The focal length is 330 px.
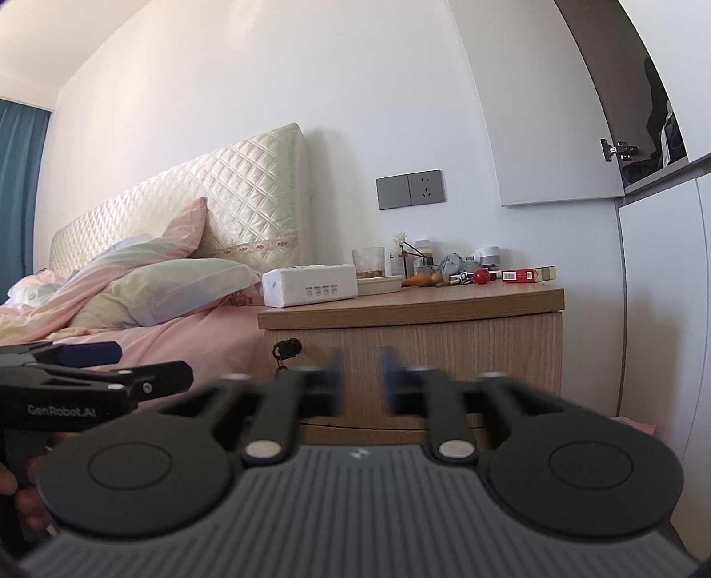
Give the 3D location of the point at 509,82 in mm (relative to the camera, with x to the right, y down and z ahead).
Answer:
(395, -520, 713)

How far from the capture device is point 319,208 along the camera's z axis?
0.922 meters

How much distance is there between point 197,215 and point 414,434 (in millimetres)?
800

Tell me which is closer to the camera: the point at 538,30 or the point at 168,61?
the point at 538,30

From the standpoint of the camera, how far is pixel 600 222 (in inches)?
26.88

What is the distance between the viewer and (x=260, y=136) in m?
0.855

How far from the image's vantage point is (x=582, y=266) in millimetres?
708

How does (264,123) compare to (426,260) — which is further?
(264,123)

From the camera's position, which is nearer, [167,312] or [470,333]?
[470,333]

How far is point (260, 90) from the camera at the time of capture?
0.968 meters

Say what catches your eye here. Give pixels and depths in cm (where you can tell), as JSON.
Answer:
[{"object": "blue curtain", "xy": [20, 186]}, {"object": "headboard", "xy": [213, 209], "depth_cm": 86.8}]

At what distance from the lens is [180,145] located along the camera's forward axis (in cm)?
107.6

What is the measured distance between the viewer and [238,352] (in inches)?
20.63

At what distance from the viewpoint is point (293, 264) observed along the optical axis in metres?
0.812

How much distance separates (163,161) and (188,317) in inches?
36.71

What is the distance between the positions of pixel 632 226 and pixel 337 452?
85.7 cm

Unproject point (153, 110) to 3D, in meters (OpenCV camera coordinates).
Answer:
(-0.947, -0.752, 1.137)

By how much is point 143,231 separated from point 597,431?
1185 millimetres
